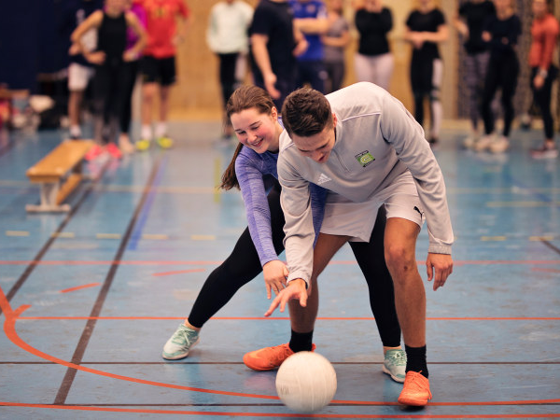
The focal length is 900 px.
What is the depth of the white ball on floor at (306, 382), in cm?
328.3
